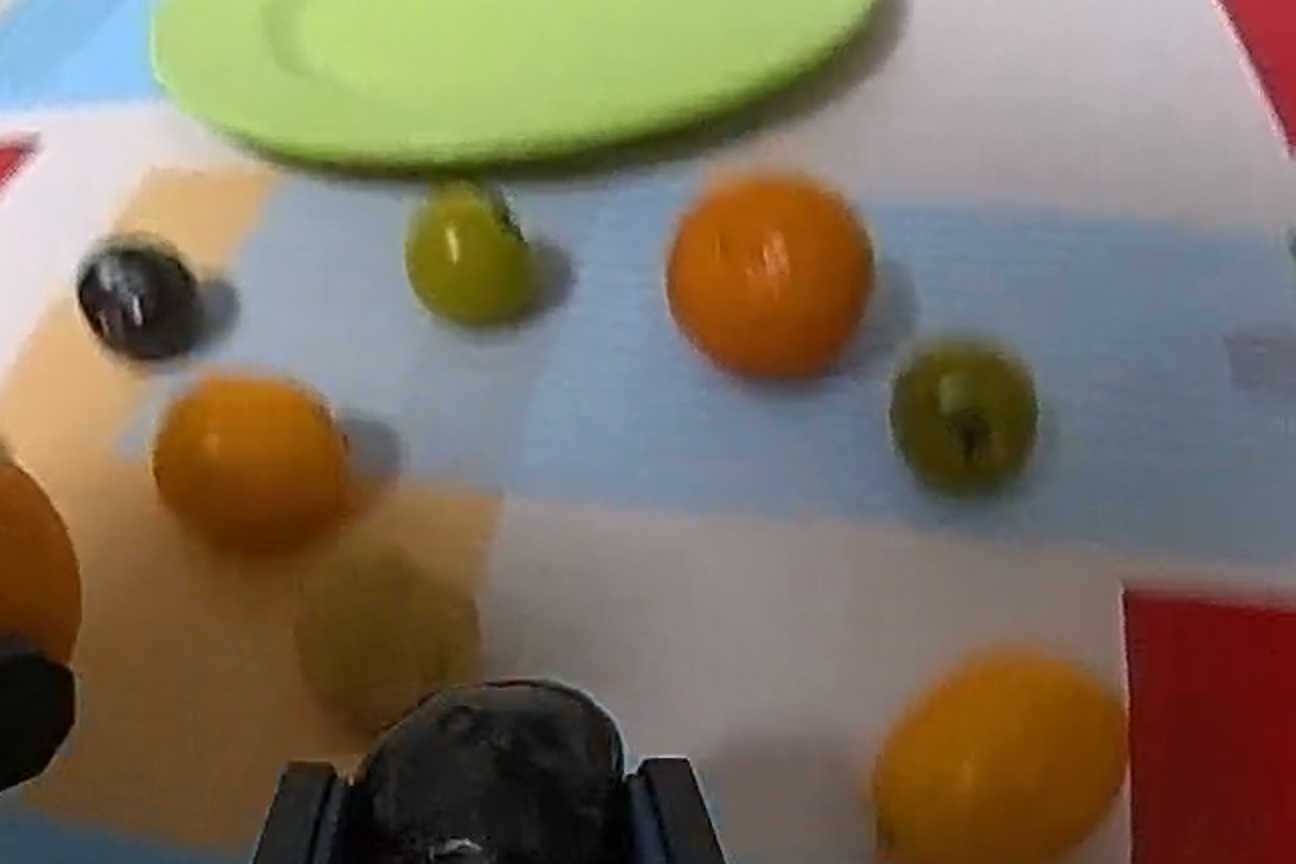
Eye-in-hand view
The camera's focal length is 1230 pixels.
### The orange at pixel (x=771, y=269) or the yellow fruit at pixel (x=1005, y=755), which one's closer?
yellow fruit

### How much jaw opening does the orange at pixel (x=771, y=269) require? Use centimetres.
3.8

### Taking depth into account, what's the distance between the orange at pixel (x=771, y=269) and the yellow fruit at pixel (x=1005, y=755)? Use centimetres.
10.0

